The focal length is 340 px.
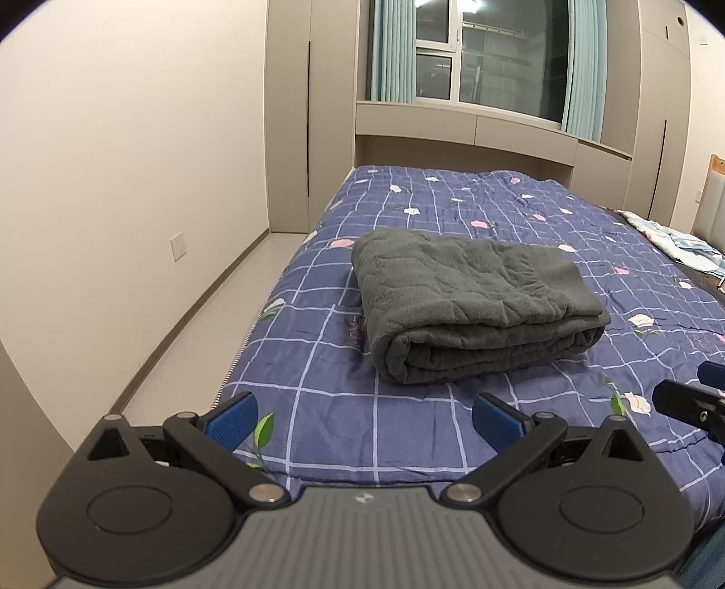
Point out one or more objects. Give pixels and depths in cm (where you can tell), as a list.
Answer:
- dark grey pants [475, 303]: 26.7 cm
- light cloth [675, 238]
- blue checked quilt [326, 376]: 30.1 cm

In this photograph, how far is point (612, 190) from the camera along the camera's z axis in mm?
1635

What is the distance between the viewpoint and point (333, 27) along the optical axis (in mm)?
1323

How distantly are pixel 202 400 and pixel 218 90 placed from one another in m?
1.26

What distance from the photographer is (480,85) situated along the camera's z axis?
2006 millimetres

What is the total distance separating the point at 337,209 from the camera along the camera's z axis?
0.81 meters

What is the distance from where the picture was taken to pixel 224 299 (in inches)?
55.11

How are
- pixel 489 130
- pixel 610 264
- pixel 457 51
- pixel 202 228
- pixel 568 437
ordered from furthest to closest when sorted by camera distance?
pixel 457 51
pixel 489 130
pixel 202 228
pixel 610 264
pixel 568 437

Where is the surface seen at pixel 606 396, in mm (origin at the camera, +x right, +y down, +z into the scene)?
(253, 86, 281)

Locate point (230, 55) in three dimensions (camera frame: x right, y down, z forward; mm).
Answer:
(-628, -1193, 1107)

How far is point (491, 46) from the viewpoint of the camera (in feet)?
5.96

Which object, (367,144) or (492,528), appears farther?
(367,144)

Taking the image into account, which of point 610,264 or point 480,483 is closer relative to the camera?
point 480,483

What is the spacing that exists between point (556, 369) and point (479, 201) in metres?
0.76

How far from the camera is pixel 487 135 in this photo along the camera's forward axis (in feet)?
5.29

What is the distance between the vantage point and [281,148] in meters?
1.74

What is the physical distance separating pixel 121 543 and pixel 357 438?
0.733ft

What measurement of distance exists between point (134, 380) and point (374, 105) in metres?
1.73
